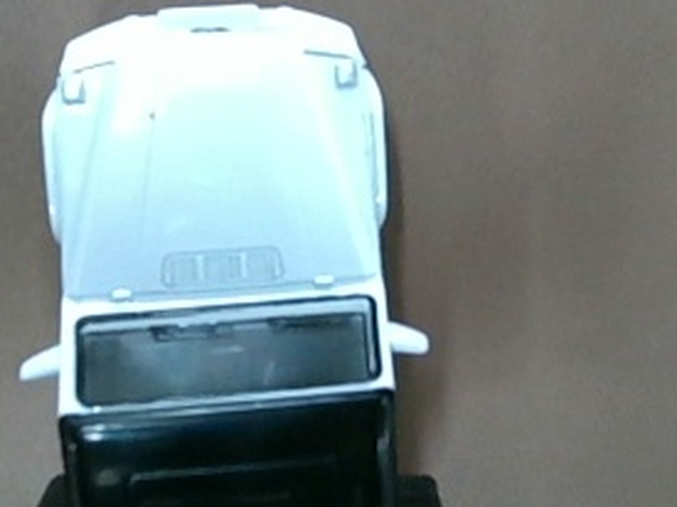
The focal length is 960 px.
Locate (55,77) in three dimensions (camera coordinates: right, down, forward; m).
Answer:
(-0.048, -0.030, 0.158)

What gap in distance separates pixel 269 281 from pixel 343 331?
0.012 meters

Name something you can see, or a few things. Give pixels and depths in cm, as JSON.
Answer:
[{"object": "white jeep toy", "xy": [222, 205], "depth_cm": 13.2}]

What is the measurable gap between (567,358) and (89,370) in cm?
8.9

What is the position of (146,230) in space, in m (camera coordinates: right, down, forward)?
(-0.026, -0.003, 0.131)

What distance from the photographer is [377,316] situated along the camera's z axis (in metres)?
0.131

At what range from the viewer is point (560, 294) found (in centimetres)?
17.3

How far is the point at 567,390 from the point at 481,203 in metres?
0.038

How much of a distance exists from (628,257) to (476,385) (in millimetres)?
36

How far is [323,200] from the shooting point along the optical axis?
135mm

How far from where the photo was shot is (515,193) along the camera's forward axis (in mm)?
168

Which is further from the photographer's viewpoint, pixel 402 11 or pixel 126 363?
pixel 402 11

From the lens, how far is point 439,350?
0.173 m

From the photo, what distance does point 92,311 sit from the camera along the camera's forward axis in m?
0.129

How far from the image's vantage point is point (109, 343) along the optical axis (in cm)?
12.6

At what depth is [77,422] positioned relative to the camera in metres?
0.122

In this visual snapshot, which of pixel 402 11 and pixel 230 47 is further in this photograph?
pixel 402 11

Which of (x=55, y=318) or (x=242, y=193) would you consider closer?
(x=242, y=193)
